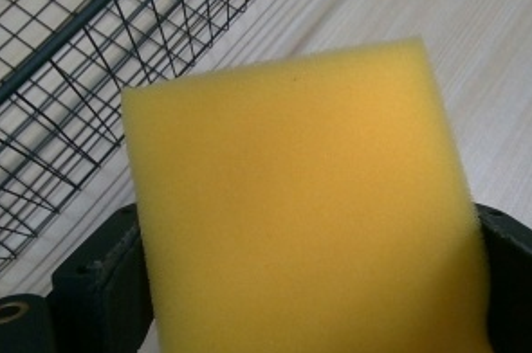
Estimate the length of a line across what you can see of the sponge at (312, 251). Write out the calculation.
True size ≈ 6.8 cm
Endpoints: (150, 279), (477, 223)
Apparent size = √((477 − 150)² + (279 − 223)²) = 332 px
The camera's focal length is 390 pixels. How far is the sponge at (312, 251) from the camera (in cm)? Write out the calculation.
Depth = focal length × true size / apparent size = 390 × 6.8 / 332 = 8.0 cm
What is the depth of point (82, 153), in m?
0.177
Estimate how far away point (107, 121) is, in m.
0.183
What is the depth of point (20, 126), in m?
0.178
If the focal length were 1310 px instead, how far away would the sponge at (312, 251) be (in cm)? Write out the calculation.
Depth = focal length × true size / apparent size = 1310 × 6.8 / 332 = 26.8 cm
